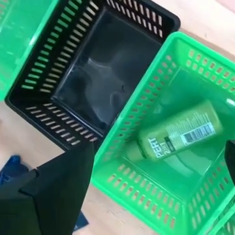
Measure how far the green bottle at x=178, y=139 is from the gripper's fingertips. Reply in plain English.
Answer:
Looks like 9.7 cm.
